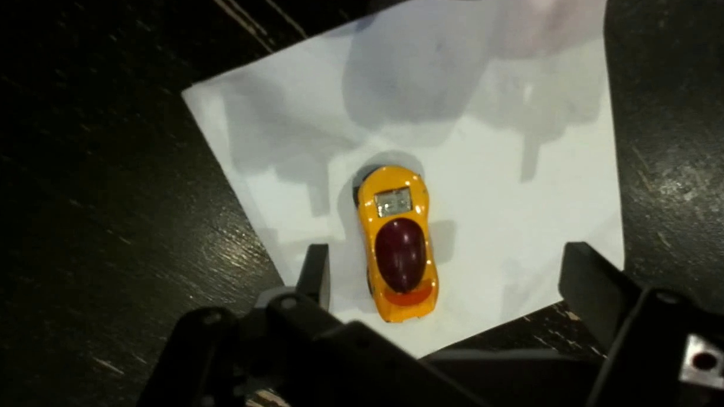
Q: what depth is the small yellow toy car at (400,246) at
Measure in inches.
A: 7.2 in
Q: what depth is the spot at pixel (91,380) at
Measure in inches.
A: 7.9 in
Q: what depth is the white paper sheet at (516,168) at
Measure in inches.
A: 7.8 in
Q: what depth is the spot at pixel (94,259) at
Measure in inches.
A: 7.0 in
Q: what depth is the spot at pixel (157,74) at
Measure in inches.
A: 6.2 in
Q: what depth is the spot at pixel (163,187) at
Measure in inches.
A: 6.8 in
